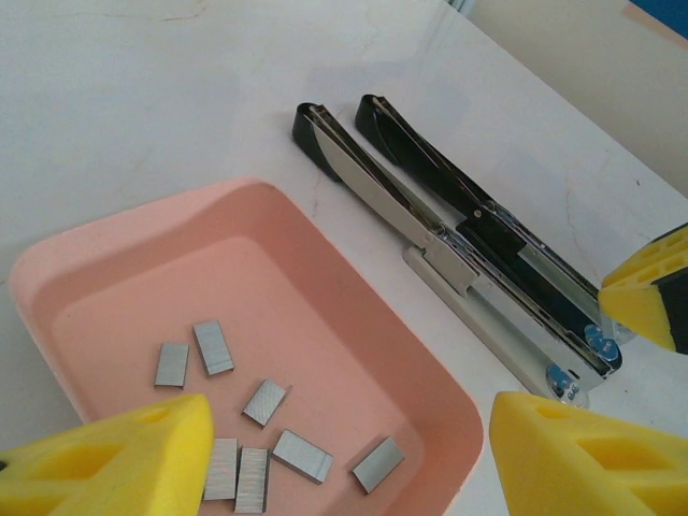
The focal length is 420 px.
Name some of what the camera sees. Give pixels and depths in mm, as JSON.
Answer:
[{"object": "stapler", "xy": [452, 259], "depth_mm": 276}, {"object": "salmon-pink tray", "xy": [130, 238], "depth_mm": 198}]

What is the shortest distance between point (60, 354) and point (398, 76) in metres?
0.417

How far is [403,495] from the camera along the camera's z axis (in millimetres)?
195

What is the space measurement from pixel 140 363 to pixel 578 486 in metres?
0.183

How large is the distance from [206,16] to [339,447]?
401 millimetres

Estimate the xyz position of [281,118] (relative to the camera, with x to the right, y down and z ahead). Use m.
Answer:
(-0.052, -0.113, 0.345)

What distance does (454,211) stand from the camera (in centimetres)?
35.5

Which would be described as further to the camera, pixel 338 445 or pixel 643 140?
pixel 643 140

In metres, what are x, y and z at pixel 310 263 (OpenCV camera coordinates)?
(-0.019, 0.004, 0.234)

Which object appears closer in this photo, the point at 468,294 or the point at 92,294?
the point at 92,294

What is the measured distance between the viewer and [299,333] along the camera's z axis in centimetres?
23.0

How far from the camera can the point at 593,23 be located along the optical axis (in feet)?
2.022

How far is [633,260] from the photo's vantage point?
0.228 meters

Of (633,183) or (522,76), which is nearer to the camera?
(633,183)

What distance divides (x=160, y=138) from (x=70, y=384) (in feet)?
0.570

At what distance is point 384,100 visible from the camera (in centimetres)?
36.1

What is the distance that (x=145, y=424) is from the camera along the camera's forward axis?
7.7 cm

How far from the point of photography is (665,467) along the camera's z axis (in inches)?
2.44
